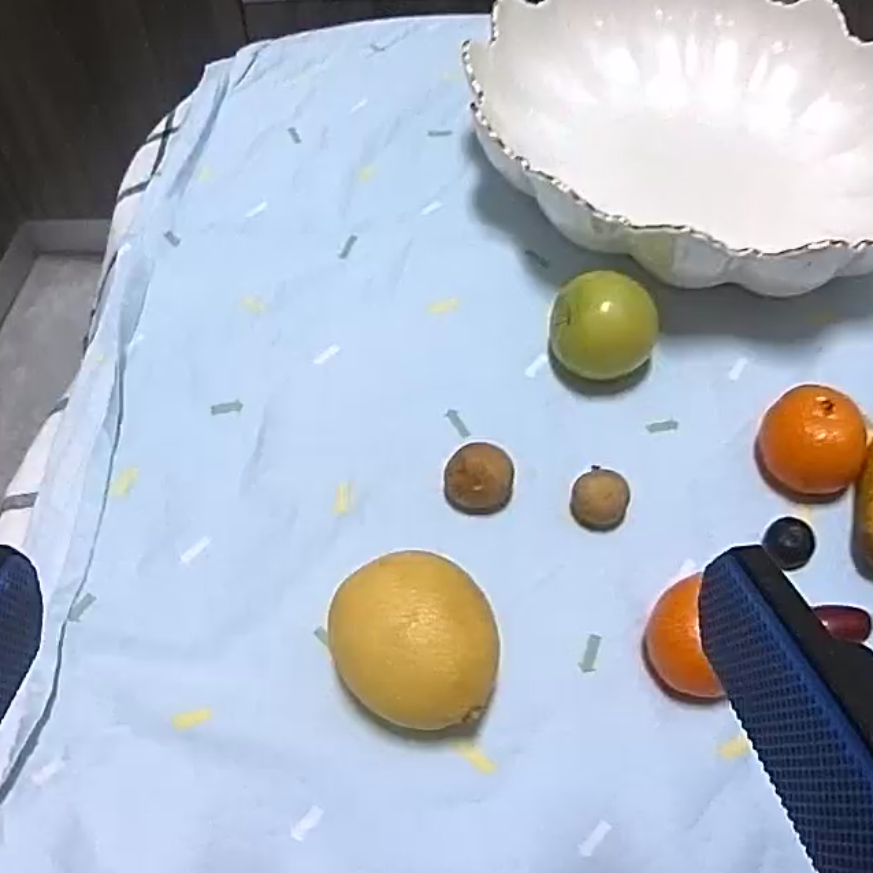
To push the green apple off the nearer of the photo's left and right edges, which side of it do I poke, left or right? Left
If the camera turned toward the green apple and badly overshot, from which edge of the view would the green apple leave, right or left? Left
